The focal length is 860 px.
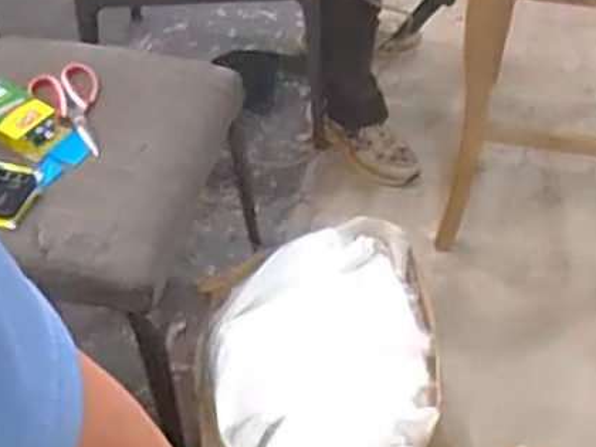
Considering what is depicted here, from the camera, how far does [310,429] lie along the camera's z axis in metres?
1.22

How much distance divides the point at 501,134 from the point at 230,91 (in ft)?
1.65

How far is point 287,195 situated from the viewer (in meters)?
1.83

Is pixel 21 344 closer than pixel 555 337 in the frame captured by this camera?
Yes

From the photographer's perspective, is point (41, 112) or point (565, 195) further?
point (565, 195)

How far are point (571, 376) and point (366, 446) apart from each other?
18.57 inches

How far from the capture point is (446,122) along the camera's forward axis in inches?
76.03

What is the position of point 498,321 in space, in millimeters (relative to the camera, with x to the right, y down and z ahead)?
(364, 174, 1575)

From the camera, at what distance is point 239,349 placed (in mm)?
1307

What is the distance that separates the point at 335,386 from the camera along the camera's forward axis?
4.127ft

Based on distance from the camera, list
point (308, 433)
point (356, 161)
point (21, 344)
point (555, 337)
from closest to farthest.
point (21, 344), point (308, 433), point (555, 337), point (356, 161)

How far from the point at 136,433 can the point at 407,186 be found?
1.44 metres

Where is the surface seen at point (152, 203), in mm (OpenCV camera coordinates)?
(-191, -28, 1150)

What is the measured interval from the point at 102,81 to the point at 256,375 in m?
0.53

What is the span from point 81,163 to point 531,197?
1.02 m

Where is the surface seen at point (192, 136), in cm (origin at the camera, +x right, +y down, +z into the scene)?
(-14.6, -12.1, 119.5)

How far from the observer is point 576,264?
166.0 cm

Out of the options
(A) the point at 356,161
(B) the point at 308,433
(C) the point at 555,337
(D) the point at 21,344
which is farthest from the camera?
(A) the point at 356,161

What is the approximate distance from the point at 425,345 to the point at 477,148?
37.7cm

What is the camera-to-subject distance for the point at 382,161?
1767 millimetres

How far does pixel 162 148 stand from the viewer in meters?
1.21

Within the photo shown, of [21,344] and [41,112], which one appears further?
[41,112]

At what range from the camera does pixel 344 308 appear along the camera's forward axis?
132.7 centimetres
